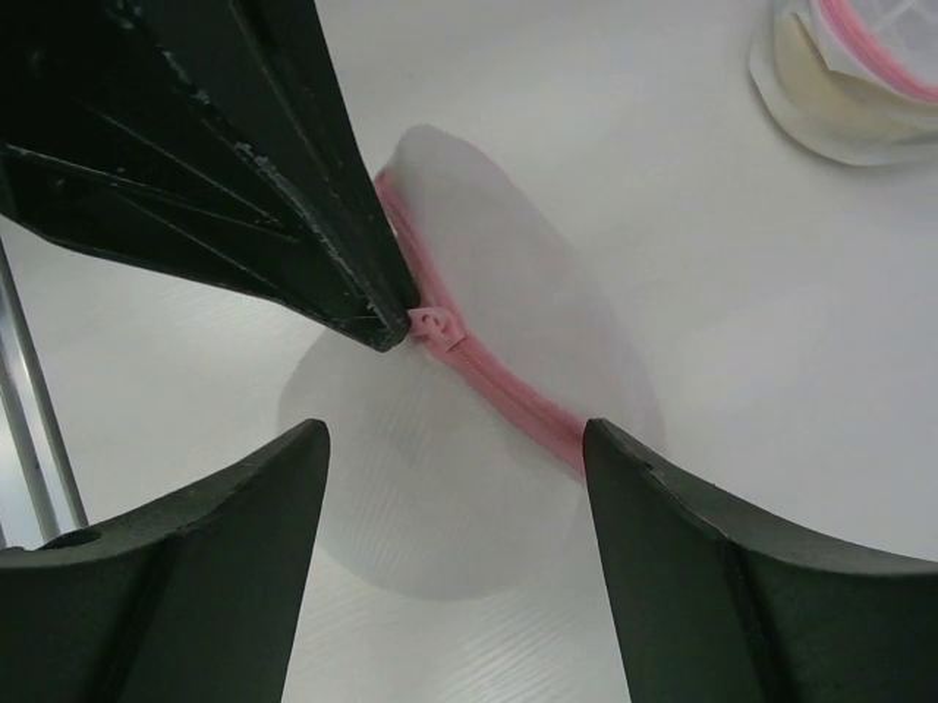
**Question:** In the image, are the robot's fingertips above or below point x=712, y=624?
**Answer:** Above.

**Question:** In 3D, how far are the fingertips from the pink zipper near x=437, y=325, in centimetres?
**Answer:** About 3.1 centimetres.

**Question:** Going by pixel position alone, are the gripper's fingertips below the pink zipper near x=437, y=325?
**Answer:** Yes.

